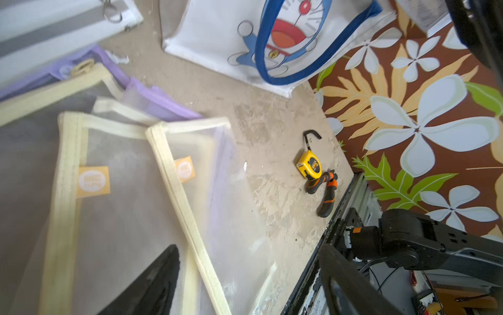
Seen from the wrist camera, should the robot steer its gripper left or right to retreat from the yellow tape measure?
left
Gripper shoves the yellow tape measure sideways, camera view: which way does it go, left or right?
right
